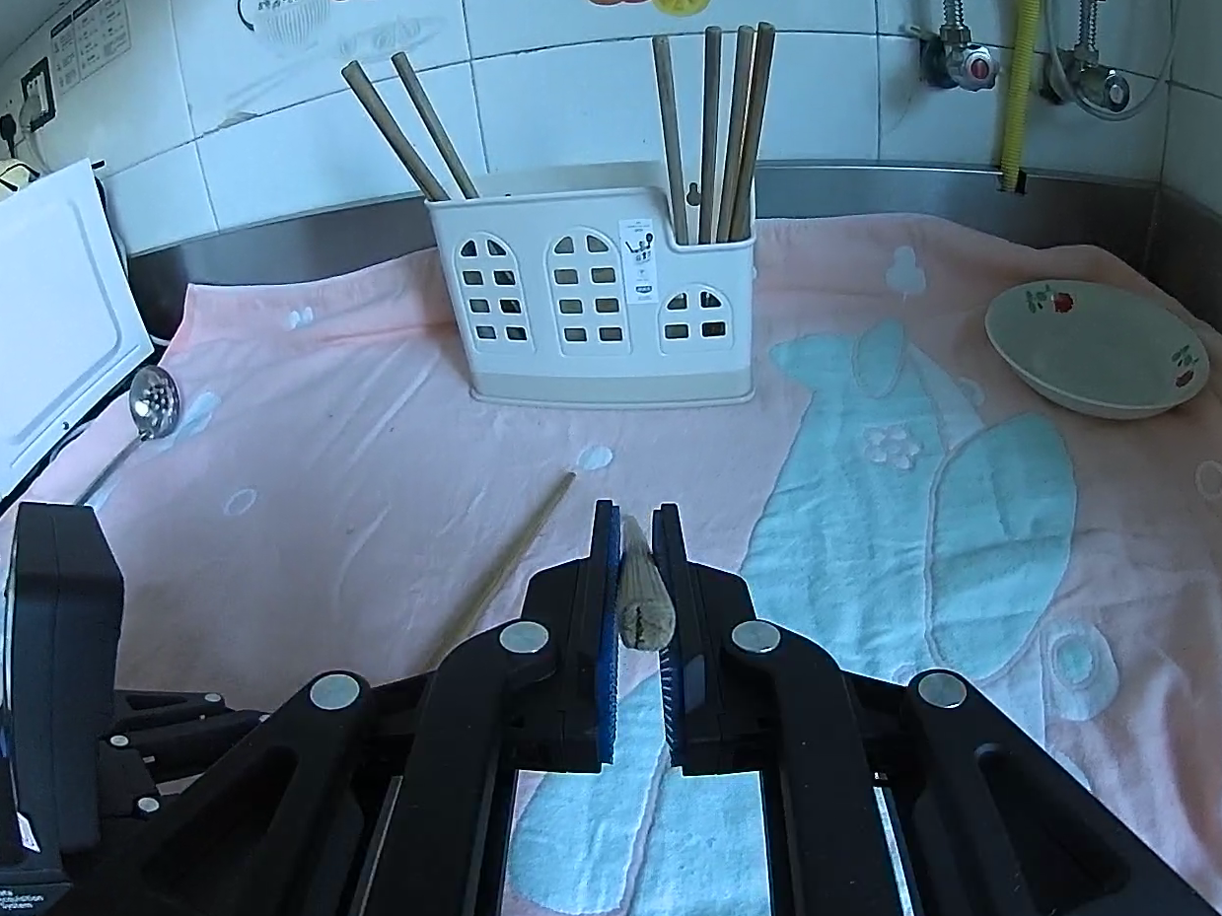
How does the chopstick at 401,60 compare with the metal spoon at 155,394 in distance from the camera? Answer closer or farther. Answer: closer
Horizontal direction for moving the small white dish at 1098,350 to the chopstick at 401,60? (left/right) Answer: left
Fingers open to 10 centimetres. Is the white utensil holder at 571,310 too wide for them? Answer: Yes
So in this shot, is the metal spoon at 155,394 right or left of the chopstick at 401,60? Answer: left
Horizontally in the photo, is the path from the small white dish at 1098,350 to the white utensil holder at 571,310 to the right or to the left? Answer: left
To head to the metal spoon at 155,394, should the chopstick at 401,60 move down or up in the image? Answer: down
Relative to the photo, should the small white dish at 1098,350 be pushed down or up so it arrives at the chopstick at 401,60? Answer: up
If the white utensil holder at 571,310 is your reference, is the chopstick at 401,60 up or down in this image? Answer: up
